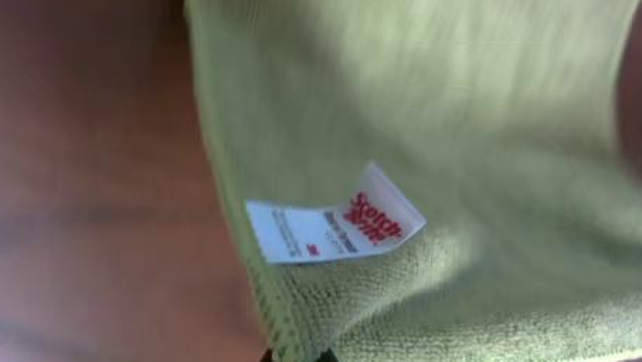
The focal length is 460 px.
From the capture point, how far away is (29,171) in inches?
6.12

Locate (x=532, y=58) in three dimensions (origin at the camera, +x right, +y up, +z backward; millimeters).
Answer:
(132, 76, -299)

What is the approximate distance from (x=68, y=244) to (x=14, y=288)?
24mm

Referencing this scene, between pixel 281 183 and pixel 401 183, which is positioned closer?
pixel 281 183

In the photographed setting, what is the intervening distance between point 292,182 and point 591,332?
0.15 m

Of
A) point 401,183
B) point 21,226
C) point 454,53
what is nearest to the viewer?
point 21,226

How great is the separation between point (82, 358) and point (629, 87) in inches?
16.71

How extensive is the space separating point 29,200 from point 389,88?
16.3 cm

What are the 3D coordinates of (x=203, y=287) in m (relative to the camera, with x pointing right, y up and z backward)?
(-0.053, -0.048, -0.202)

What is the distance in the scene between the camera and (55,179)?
16.1 cm

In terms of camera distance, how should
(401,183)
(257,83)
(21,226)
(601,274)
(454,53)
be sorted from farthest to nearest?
1. (454,53)
2. (601,274)
3. (401,183)
4. (257,83)
5. (21,226)

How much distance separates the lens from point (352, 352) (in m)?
0.13

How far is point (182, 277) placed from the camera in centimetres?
19.5

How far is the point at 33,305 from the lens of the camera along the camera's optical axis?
16.3 centimetres

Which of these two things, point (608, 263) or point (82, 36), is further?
point (608, 263)

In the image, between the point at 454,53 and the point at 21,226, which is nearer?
the point at 21,226

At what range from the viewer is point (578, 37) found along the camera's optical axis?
0.32 meters

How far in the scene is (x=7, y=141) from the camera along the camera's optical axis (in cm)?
15.0

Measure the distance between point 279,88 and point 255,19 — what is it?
0.03 m

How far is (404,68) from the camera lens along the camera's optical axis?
0.24 m

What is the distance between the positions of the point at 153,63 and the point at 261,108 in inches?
1.74

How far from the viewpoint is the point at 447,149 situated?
244 millimetres

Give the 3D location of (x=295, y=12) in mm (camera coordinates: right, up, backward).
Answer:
(-11, 70, -195)
